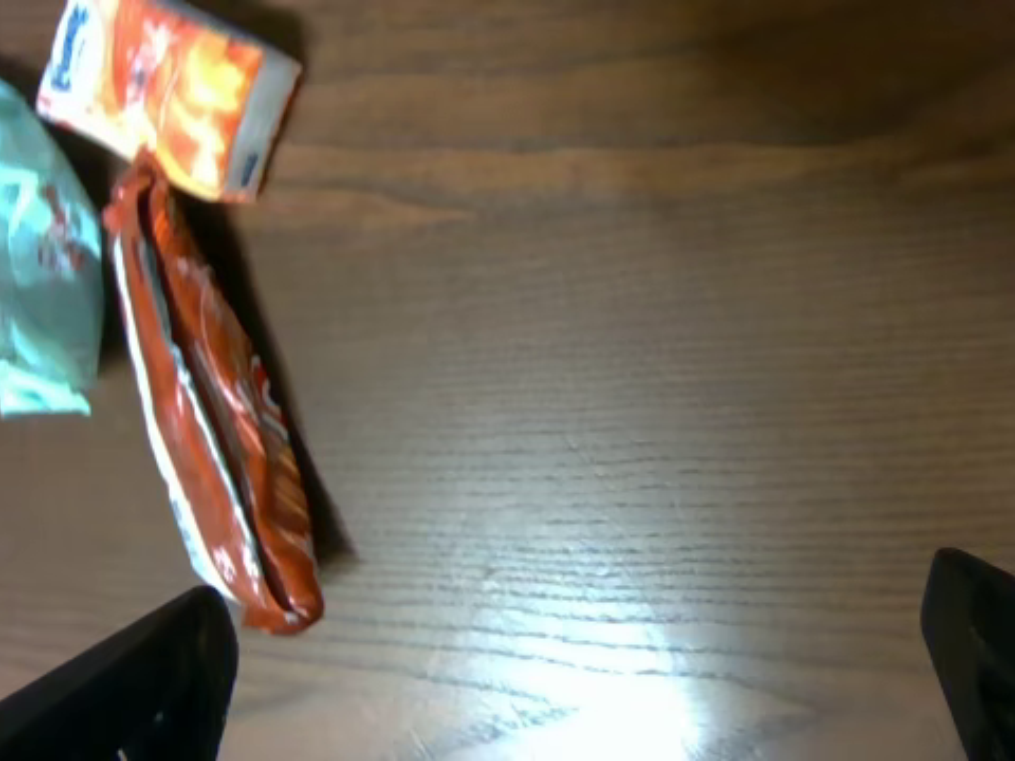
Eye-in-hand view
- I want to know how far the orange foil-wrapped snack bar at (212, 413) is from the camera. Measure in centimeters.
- 23.5 centimeters or so.
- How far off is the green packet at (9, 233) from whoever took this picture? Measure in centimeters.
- It's roughly 23.4 centimeters from the lens.
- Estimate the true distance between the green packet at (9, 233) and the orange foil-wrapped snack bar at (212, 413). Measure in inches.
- Roughly 3.7 inches.
